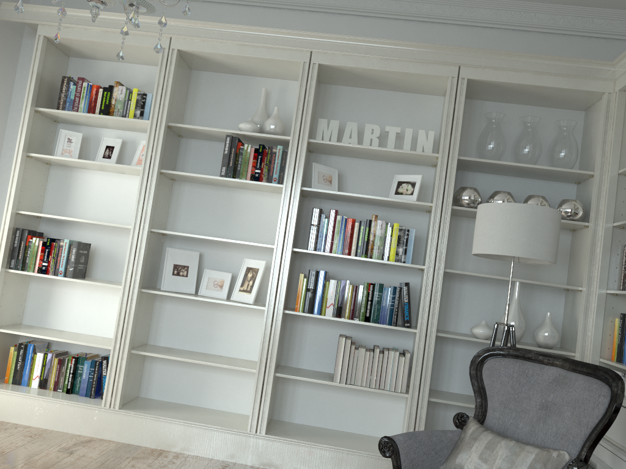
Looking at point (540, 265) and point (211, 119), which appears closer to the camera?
point (540, 265)

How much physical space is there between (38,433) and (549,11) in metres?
4.45

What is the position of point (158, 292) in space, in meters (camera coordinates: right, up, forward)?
(-1.03, -0.38, 3.61)

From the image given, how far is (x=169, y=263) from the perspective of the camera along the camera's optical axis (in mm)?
3768

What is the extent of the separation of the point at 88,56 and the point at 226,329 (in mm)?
2300

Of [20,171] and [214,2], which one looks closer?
[20,171]

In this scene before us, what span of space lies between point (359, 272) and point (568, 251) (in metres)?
1.44

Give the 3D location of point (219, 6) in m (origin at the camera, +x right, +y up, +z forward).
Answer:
(-0.71, 1.72, 4.09)

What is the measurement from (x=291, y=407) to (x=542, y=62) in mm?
2829

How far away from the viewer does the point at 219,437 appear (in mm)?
3431

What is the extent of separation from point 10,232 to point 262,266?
1747 millimetres

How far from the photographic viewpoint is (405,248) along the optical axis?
3.52 metres

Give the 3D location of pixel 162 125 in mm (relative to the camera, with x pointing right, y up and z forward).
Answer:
(-1017, 737, 3659)

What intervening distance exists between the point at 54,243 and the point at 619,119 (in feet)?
12.4

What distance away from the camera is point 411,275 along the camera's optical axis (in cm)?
379

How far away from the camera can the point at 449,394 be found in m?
3.60

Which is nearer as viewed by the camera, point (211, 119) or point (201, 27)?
point (201, 27)

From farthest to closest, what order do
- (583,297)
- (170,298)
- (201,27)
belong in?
(170,298), (201,27), (583,297)

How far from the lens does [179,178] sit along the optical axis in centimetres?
388

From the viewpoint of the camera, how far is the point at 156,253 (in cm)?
387

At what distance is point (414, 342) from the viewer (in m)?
3.66

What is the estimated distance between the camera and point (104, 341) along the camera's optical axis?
3.79m

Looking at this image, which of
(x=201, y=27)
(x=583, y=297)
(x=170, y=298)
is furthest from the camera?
(x=170, y=298)
